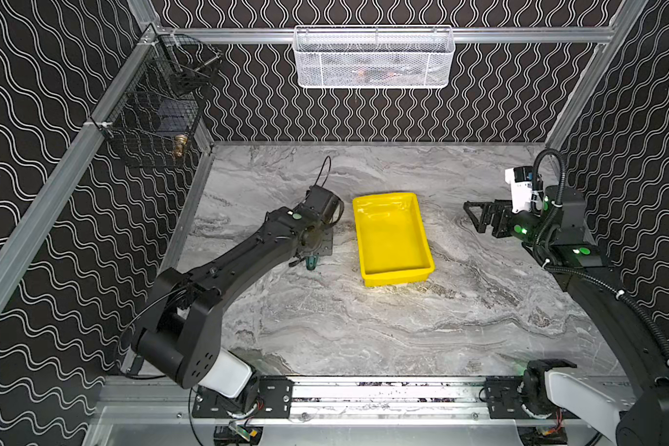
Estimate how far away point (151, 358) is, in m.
0.448
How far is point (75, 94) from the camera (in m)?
0.690
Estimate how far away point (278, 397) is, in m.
0.756
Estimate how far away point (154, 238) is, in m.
0.974
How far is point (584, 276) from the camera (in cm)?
54.5
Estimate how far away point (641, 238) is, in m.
0.866
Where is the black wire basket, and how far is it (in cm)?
(158, 111), 93.0 cm
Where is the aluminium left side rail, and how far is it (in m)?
(69, 190), 0.637 m
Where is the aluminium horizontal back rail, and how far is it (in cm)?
(163, 35), 92.6 cm
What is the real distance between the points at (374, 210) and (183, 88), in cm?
60.9
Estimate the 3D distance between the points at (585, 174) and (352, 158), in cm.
71.3
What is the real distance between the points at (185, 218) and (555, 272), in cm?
98.8
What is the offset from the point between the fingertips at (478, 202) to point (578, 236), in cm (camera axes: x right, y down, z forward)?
10.7, 4.6, -19.6
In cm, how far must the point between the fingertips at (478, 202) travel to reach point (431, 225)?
24.0
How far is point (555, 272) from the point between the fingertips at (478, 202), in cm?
25.3
